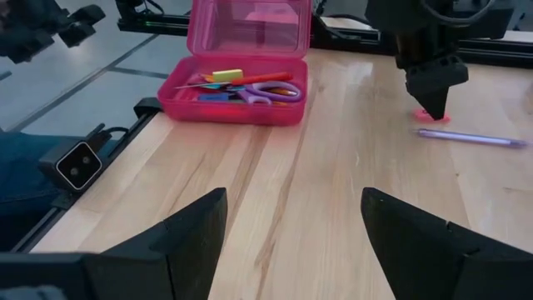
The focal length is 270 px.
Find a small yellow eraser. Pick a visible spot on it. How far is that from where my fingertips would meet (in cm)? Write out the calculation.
Where the fingertips would meet: at (293, 197), depth ≈ 10.9 cm
Small yellow eraser: at (226, 75), depth ≈ 44.4 cm
Ahead = object depth − fingertip depth = 44.4 − 10.9 = 33.5 cm
Right of the fingertips ≈ -7.7 cm
Down from the fingertips ≈ -14.4 cm
Total distance = √(ahead² + right² + down²) = √(33.5² + (-7.7)² + (-14.4)²) = 37.3 cm
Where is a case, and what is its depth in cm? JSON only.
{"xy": [248, 34], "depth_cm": 50.0}
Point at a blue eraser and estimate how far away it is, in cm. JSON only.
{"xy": [221, 96], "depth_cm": 41.4}
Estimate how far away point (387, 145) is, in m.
0.356
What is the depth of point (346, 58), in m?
0.529
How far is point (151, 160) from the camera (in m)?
0.349
